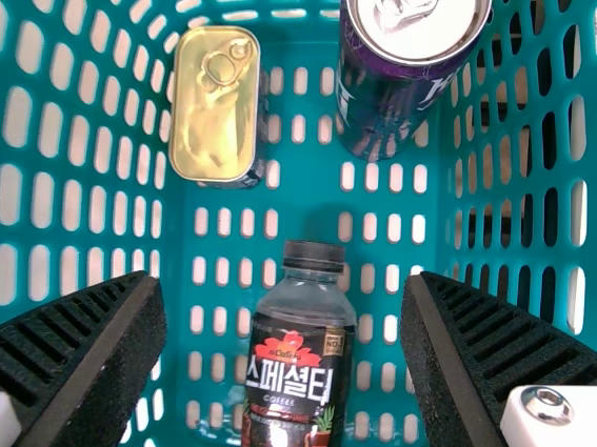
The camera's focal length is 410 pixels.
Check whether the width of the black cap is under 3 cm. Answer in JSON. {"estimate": true}
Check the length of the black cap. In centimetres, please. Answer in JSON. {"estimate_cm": 3.7}
